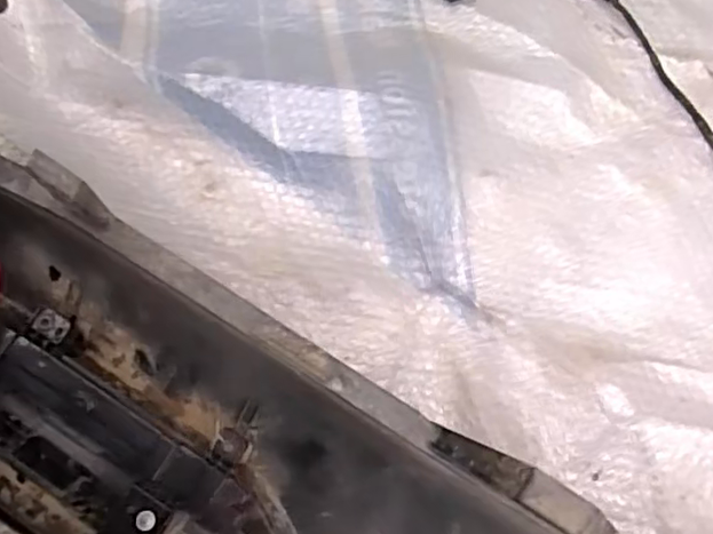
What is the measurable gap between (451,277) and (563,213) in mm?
123

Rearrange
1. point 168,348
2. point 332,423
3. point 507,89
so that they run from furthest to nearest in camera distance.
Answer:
point 507,89 → point 168,348 → point 332,423

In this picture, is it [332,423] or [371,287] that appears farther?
[371,287]

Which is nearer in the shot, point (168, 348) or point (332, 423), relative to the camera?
point (332, 423)

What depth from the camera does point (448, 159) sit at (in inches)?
23.65

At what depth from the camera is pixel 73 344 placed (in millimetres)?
564

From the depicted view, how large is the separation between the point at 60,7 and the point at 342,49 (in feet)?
0.877

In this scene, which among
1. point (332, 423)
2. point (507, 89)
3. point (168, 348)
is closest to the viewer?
point (332, 423)

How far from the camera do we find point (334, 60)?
629 millimetres

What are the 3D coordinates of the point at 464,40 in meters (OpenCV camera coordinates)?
(0.102, -0.217, 0.652)

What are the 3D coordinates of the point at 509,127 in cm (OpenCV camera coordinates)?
(13.9, -12.8, 62.3)

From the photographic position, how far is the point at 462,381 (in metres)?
0.567

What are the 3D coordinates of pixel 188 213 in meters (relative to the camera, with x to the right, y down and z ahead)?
(-0.151, -0.049, 0.619)

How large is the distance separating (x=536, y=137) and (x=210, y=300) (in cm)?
38.1

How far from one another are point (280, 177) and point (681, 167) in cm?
36.4

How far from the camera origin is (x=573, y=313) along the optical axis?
591 millimetres

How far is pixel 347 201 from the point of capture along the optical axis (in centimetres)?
60.2

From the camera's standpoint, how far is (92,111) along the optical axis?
2.103ft

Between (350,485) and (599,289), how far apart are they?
27.2 cm

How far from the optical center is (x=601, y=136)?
0.636 metres

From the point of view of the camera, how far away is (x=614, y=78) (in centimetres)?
65.9

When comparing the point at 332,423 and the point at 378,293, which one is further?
the point at 378,293

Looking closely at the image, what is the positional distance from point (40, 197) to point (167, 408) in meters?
0.236
